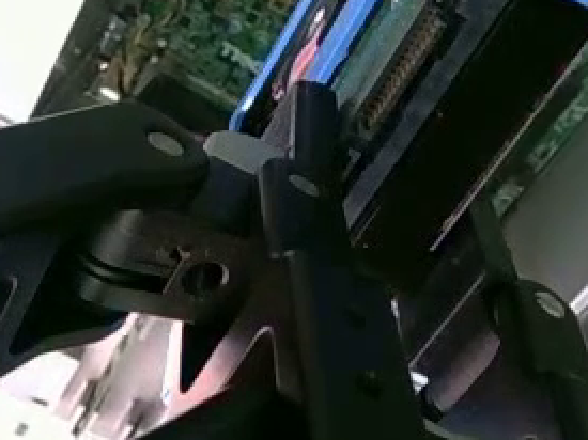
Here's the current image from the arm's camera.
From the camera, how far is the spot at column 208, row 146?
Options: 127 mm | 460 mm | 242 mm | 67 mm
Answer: 127 mm
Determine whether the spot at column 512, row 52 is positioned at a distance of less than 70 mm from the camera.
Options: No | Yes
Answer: No
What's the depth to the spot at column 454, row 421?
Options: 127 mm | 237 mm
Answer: 127 mm
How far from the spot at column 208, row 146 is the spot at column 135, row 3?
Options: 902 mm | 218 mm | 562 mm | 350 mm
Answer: 350 mm
